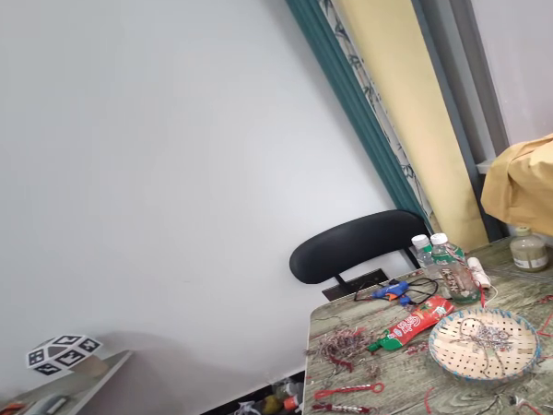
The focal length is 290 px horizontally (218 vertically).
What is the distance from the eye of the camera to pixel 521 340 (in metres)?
0.33

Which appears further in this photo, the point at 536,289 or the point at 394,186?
the point at 394,186

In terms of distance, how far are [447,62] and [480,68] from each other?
0.417 ft

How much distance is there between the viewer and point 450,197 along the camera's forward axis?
2.207 feet

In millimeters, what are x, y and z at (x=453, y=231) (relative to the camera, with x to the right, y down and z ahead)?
(467, 73, 706)

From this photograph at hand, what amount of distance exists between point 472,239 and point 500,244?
8.4 cm

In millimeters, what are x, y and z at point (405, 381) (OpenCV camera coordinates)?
(194, 385, 394)

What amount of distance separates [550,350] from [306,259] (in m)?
0.71

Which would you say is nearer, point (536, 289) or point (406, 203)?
point (536, 289)

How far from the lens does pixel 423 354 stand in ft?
1.41

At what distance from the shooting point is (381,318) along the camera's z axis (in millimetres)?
611

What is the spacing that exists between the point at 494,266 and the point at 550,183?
1.071ft

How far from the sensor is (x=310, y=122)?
92.5 cm

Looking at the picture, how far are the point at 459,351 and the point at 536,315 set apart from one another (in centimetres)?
17.6

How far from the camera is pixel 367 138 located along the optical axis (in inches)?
33.82

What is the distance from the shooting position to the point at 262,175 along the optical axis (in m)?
1.04

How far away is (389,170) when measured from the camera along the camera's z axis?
852 mm

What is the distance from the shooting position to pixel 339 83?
2.689 feet

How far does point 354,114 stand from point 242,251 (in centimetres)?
70.6

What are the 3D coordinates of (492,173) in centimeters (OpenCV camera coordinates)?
(47.4, -12.1, 57.6)
